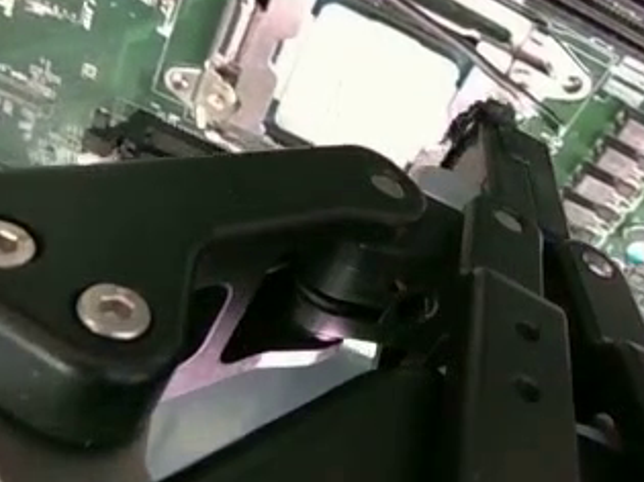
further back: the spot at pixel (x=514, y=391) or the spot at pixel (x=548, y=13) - the spot at pixel (x=548, y=13)
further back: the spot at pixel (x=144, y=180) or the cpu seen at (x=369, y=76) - the cpu seen at (x=369, y=76)
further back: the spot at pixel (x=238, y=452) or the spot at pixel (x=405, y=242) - the spot at pixel (x=405, y=242)
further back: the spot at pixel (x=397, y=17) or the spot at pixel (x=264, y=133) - the spot at pixel (x=264, y=133)
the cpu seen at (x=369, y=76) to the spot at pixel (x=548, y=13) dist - 1.9 inches
